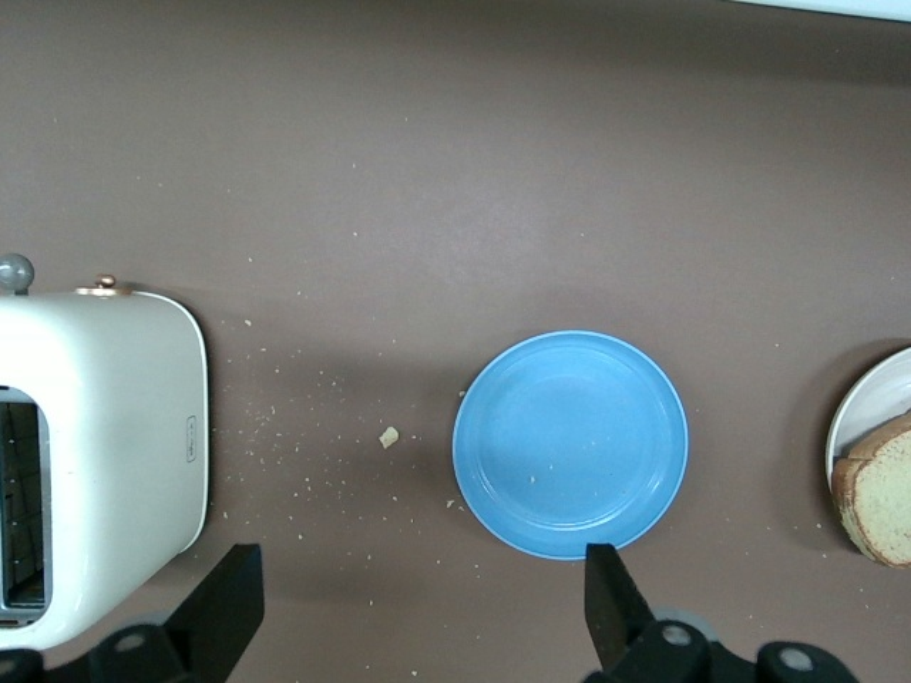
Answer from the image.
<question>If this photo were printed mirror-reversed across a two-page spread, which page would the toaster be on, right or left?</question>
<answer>right</answer>
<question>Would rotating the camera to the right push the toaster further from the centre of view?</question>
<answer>yes</answer>
